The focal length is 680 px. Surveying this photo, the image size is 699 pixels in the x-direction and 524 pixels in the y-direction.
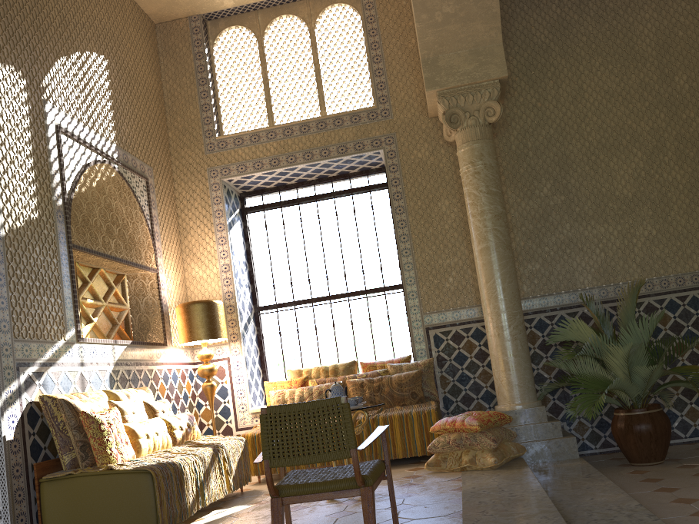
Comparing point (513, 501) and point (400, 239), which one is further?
point (400, 239)

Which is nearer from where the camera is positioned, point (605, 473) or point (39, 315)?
point (39, 315)

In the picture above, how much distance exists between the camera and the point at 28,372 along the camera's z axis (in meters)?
7.00

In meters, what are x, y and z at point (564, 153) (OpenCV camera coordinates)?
(3.41, -1.72, 10.92)

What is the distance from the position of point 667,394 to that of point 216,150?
814 centimetres

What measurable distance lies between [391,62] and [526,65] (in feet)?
7.21

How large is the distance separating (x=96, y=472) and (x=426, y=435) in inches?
177

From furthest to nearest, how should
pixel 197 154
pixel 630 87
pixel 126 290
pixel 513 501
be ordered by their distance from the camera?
pixel 197 154 → pixel 630 87 → pixel 126 290 → pixel 513 501

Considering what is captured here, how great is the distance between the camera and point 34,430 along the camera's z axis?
6.92m

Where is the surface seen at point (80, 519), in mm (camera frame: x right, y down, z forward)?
(-2631, 2520, 6537)

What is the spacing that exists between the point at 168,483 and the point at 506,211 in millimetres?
6770

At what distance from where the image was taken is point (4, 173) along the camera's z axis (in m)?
7.26

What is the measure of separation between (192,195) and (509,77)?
5.64 meters

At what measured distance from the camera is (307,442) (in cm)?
455

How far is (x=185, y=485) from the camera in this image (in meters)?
7.06

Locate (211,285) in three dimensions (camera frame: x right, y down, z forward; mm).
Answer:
(-2330, 401, 11558)

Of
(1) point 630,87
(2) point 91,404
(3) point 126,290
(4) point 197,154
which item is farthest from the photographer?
(4) point 197,154

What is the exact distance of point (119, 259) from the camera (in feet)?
30.8

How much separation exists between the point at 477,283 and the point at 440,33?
12.5ft

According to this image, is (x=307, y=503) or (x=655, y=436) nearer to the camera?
(x=307, y=503)

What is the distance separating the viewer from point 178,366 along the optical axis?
10.7m

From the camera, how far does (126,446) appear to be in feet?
23.4

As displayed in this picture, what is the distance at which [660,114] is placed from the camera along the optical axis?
1078cm
